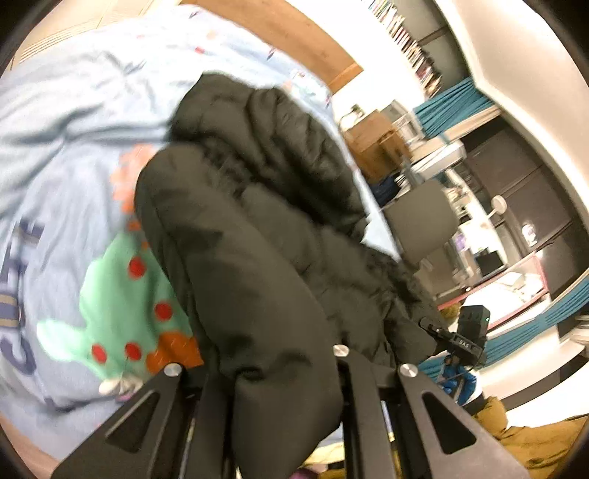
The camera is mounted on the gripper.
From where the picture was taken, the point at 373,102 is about 1.78 m away.
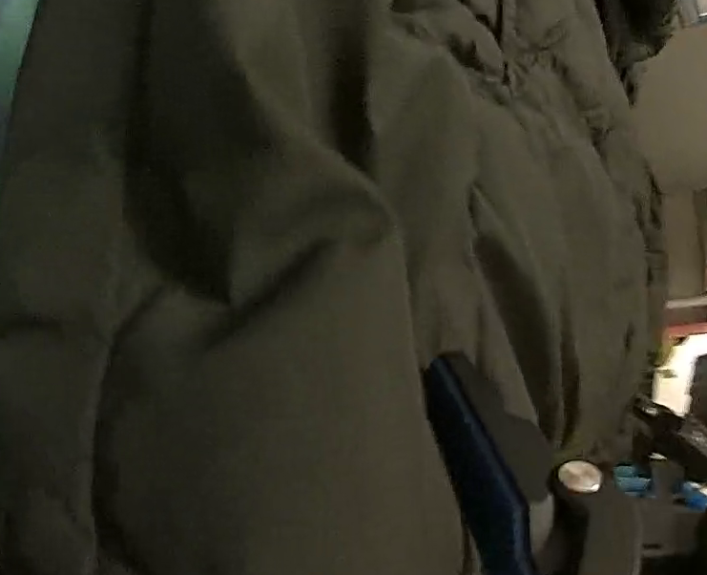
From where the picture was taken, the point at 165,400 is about 0.07 m away.
